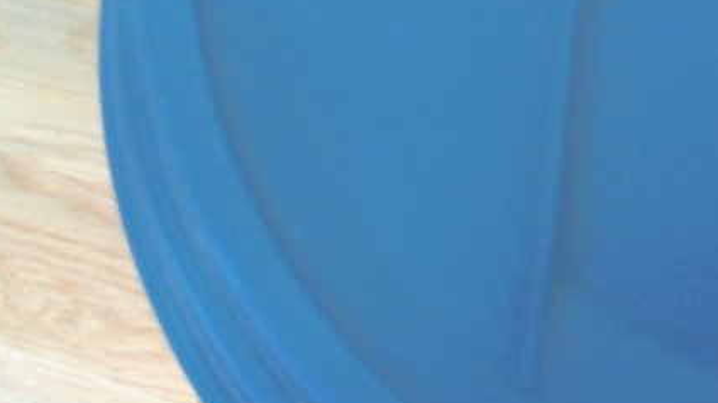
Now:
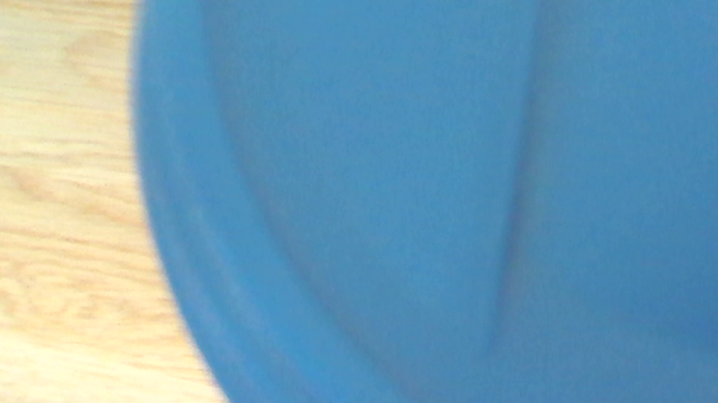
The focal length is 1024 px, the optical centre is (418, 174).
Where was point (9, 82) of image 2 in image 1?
[6, 59]
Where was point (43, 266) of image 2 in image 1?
[25, 262]
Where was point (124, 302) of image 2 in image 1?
[109, 310]
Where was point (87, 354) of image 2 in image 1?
[64, 362]
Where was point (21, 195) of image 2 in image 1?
[8, 183]
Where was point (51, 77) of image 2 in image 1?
[53, 59]
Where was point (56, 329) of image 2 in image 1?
[34, 331]
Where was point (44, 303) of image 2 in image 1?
[23, 302]
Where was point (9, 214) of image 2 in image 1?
out of view
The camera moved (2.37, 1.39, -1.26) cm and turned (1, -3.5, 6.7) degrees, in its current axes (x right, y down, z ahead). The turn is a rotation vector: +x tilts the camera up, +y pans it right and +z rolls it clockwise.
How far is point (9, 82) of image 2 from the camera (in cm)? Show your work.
Same point in image 1: (6, 59)
Lens distortion: small
Without the rotation = (6, 59) rotated by (-1, 3.5, -6.7) degrees = (68, 123)
Parallax in x = 68 - 9 = 59 px
Pixels from centre = 68 - 418 = -350 px
Depth = (focal length · move right - pixels from centre · move ahead) / parallax = (1024 · 2.37 - (-350) · (-1.26)) / 59 = (2426.88 - 441) / 59 = 1985.88 / 59 = 33.7 cm
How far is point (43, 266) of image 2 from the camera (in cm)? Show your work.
Same point in image 1: (25, 262)
Lens distortion: small
Without the rotation = (25, 262) rotated by (-1, 3.5, -6.7) degrees = (108, 319)
Parallax in x = 108 - 43 = 65 px
Pixels from centre = 108 - 418 = -310 px
Depth = (focal length · move right - pixels from centre · move ahead) / parallax = (1024 · 2.37 - (-310) · (-1.26)) / 65 = (2426.88 - 390.6) / 65 = 2036.28 / 65 = 31.3 cm
